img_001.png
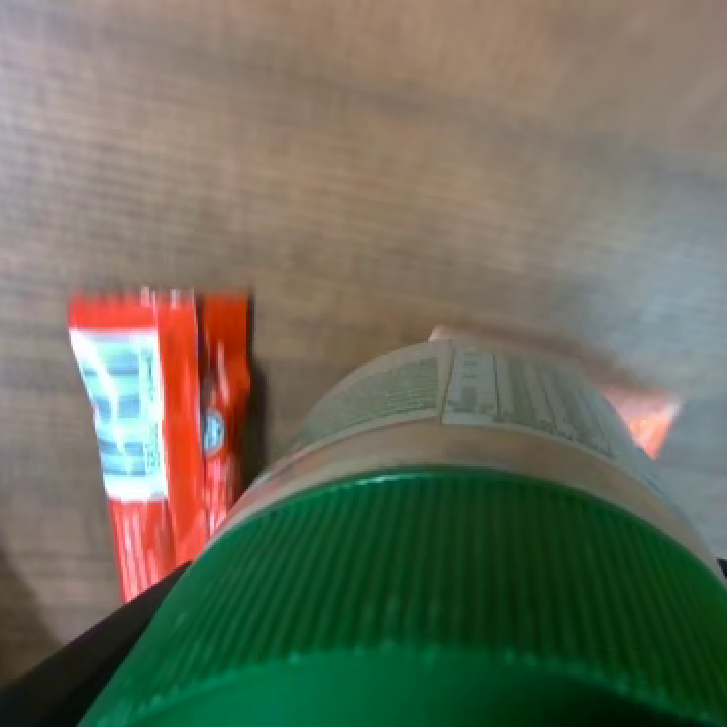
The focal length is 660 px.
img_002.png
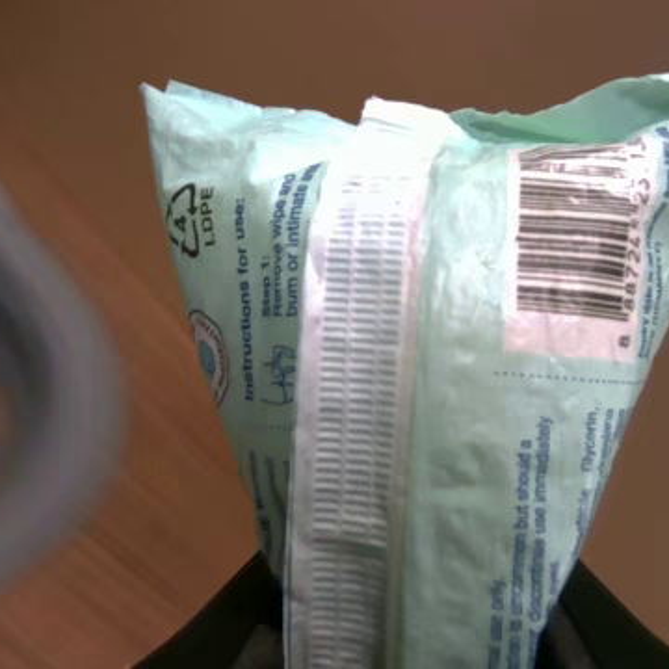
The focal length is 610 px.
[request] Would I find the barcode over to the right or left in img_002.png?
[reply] right
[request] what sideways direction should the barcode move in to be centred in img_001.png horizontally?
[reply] right
